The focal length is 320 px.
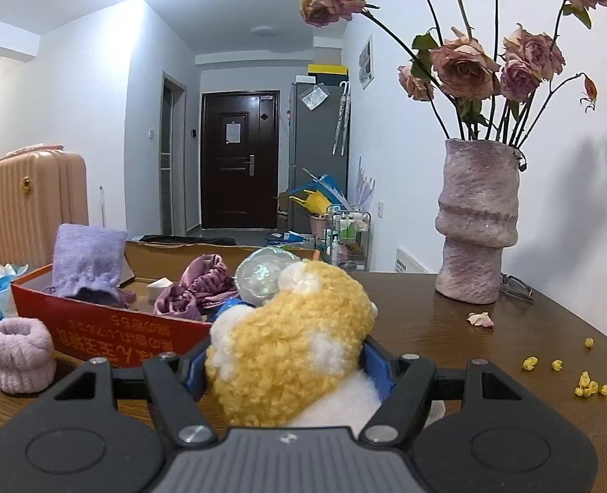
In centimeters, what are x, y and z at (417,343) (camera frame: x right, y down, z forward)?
(12.7, 10.5, 32.3)

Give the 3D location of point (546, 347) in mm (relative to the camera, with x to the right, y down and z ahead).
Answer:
(301, 117, 290)

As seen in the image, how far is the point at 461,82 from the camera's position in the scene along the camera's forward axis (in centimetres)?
26.3

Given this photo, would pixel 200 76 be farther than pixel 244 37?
Yes

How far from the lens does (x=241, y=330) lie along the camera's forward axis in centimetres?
10.2

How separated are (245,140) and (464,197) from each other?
174.90 inches

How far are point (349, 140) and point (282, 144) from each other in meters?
1.88

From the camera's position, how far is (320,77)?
9.234 feet

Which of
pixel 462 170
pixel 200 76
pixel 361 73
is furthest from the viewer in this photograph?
pixel 200 76

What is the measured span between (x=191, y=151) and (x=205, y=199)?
0.82 metres

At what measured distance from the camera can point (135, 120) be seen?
2.48 meters

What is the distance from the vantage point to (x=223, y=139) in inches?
174.45

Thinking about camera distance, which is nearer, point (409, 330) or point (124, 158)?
point (409, 330)

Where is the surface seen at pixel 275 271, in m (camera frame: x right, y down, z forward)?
(-0.024, 0.022, 0.274)

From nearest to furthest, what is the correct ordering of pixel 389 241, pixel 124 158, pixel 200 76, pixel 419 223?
pixel 419 223 → pixel 389 241 → pixel 124 158 → pixel 200 76

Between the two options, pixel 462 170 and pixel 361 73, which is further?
pixel 361 73

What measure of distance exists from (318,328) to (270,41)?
4.44m

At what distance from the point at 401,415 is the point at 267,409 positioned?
0.153 ft

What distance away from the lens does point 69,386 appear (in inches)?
2.43

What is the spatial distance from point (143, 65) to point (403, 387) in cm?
335.5

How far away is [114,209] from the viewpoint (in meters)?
2.45

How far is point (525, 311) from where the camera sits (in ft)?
1.31

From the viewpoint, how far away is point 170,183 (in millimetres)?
3657
